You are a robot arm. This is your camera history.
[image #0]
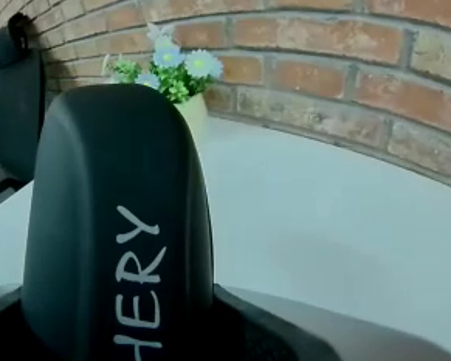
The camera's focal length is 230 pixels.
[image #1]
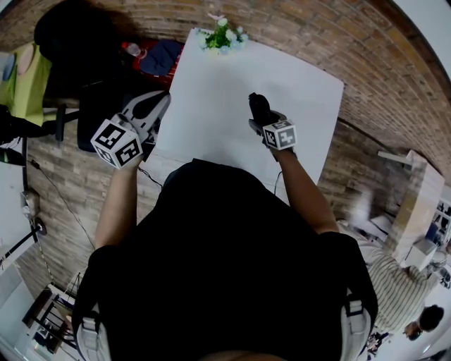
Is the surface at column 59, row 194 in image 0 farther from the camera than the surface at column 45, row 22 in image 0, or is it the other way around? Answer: surface at column 45, row 22 in image 0
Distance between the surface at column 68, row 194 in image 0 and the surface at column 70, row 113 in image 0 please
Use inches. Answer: 1.4
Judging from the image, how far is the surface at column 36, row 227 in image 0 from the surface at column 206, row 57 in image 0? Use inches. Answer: 12.0
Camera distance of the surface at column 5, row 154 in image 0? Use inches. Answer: 28.4
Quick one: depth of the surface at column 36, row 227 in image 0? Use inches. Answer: 2.4
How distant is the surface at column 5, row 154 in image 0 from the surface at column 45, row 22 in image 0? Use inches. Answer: 25.0
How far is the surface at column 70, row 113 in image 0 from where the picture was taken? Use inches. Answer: 2.9
